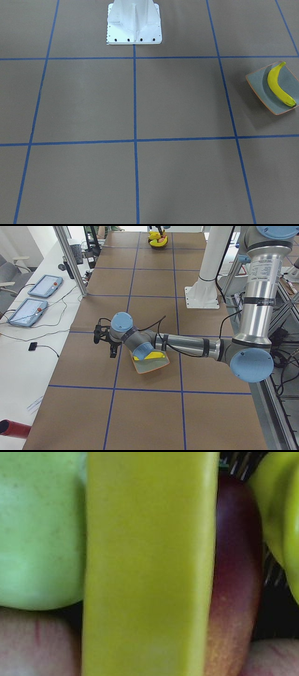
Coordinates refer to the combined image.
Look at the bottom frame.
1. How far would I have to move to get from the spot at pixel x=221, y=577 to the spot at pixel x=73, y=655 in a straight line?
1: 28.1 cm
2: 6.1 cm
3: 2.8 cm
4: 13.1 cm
2
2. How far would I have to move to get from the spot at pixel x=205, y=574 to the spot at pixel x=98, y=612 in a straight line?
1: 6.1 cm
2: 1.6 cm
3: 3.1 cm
3
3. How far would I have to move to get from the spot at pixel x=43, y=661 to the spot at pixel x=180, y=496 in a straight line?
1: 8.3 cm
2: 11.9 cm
1
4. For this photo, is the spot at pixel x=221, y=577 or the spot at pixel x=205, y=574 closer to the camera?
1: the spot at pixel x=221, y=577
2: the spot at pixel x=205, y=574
2
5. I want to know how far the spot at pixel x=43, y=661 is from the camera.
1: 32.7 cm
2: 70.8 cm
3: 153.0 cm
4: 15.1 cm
4
